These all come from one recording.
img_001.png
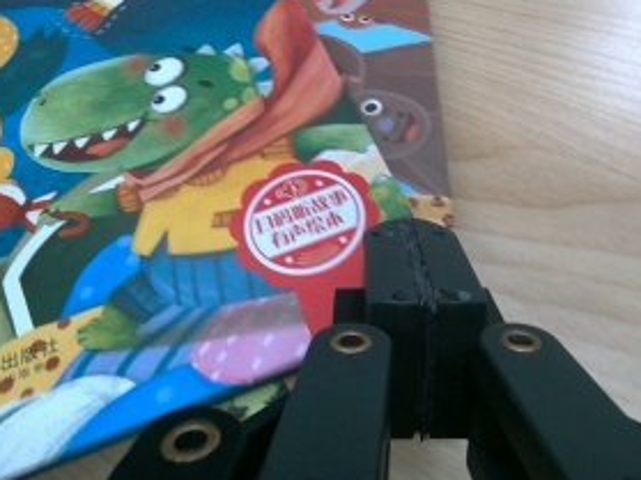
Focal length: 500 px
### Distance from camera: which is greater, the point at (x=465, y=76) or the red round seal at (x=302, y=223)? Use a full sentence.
In this photo, of the point at (x=465, y=76) and the red round seal at (x=302, y=223), the more distant one is the point at (x=465, y=76).

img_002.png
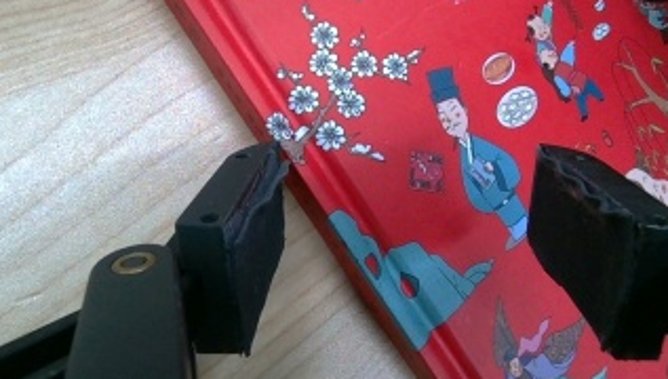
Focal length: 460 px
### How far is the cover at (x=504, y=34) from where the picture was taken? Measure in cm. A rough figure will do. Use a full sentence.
The cover at (x=504, y=34) is at a depth of 12 cm.

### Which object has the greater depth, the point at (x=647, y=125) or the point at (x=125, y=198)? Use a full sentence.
Depth comparison of the point at (x=647, y=125) and the point at (x=125, y=198): the farther is the point at (x=647, y=125).

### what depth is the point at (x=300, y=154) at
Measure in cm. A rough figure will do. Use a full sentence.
The distance from the camera to the point at (x=300, y=154) comes out to 9 cm.

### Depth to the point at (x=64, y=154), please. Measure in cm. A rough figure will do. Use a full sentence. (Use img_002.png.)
Relative to the camera, the point at (x=64, y=154) sits at a depth of 10 cm.

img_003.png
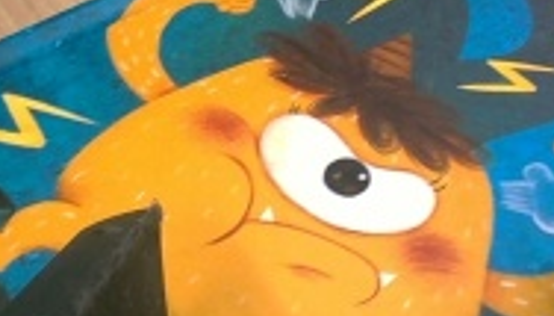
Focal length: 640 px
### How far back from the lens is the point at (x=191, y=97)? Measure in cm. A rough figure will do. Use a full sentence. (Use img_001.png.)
The camera depth at the point at (x=191, y=97) is 16 cm.

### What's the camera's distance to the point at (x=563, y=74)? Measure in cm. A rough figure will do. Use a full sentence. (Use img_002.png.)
The camera is separated from the point at (x=563, y=74) by 13 cm.

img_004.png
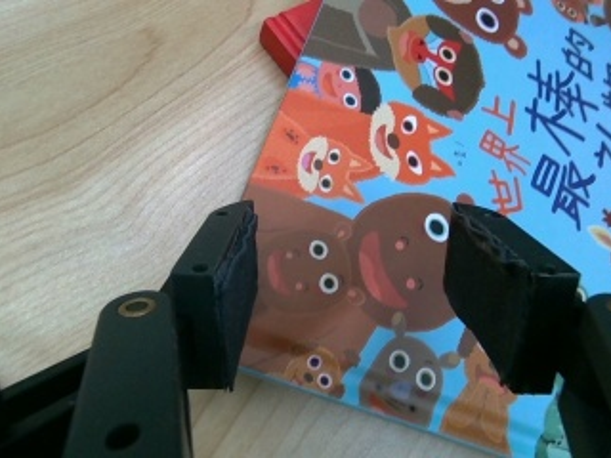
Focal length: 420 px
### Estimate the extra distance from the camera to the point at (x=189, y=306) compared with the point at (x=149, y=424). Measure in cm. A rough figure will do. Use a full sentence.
Taking the point at (x=149, y=424) as the reference, the point at (x=189, y=306) is farther away by 2 cm.

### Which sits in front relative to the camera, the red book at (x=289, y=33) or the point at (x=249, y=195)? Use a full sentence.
Of the two, the red book at (x=289, y=33) and the point at (x=249, y=195), the one nearest the camera is the point at (x=249, y=195).

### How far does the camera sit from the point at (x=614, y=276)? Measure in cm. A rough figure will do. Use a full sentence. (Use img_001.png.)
Seen from the camera, the point at (x=614, y=276) lies at a depth of 13 cm.

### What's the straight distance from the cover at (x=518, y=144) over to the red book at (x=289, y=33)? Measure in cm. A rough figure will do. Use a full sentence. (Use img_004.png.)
The real-world distance between the cover at (x=518, y=144) and the red book at (x=289, y=33) is approximately 9 cm.

